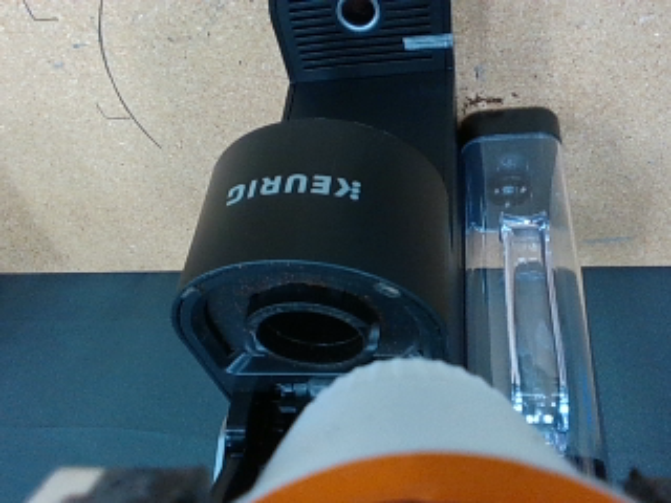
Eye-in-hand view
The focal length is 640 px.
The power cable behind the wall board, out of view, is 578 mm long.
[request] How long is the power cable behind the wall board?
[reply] The power cable is 578 mm long.
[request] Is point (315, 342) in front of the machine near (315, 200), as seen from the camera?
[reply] no
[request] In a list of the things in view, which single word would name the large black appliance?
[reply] Brewer
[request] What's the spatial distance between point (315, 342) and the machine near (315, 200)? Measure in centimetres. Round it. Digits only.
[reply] 8
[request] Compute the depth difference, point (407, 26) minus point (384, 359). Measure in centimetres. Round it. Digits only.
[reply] 12
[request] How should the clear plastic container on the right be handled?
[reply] Hold it steady and upright so that any liquid inside doesn't spill.
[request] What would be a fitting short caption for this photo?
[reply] Pod approaching an open Keurig
